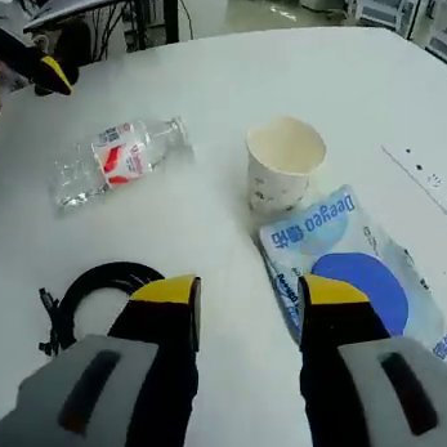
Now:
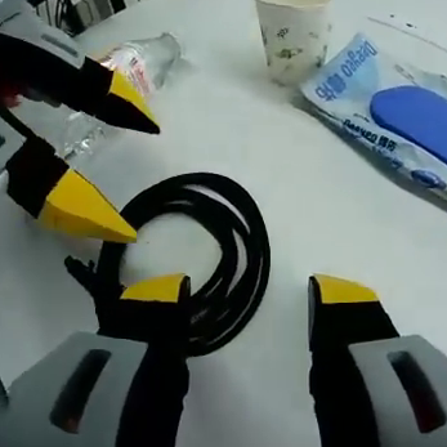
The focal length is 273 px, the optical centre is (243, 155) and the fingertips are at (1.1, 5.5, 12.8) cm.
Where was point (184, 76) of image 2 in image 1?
[182, 163]
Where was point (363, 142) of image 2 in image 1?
[284, 300]
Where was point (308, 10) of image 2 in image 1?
[284, 175]
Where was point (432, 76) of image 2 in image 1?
[395, 248]
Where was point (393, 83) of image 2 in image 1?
[351, 246]
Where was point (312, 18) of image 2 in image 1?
[287, 180]
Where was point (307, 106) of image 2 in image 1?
[259, 245]
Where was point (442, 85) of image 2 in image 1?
[400, 261]
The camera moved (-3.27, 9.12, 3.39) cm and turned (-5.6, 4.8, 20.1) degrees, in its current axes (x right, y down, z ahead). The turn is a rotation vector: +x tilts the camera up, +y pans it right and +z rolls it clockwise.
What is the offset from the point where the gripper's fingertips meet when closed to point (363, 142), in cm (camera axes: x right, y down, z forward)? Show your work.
In image 1: (284, 300)
Lens distortion: too large to triangulate
Depth by eye ≈ 17.6 cm
Right of the camera ≈ 8.4 cm
Down from the camera ≈ -0.9 cm
Offset = (right, down, depth) - fingertips = (8.4, -0.9, 17.6) - (1.1, 5.5, 12.8) = (7.3, -6.4, 4.8) cm
Between the fingers? no
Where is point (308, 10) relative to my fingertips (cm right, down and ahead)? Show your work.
In image 1: (284, 175)
Lens distortion: too large to triangulate
Depth by eye ≈ 17.2 cm
Right of the camera ≈ 4.7 cm
Down from the camera ≈ -10.3 cm
Offset = (right, down, depth) - fingertips = (4.7, -10.3, 17.2) - (1.1, 5.5, 12.8) = (3.6, -15.8, 4.4) cm
Between the fingers? no
